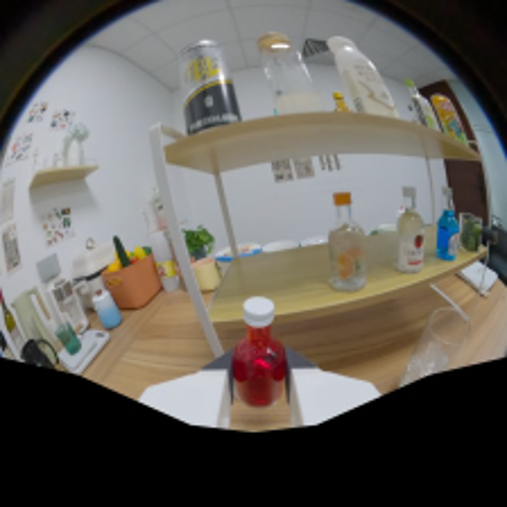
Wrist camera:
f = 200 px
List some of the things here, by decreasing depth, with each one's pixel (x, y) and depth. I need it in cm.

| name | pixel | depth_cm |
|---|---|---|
| green potted plant | [200, 243] | 135.7 |
| white plastic bottle | [159, 243] | 61.9 |
| orange storage basket | [136, 284] | 55.3 |
| two-tier wooden shelf | [297, 281] | 23.0 |
| clear bottle with orange cap | [347, 245] | 16.6 |
| clear bottle with white cap | [410, 225] | 16.0 |

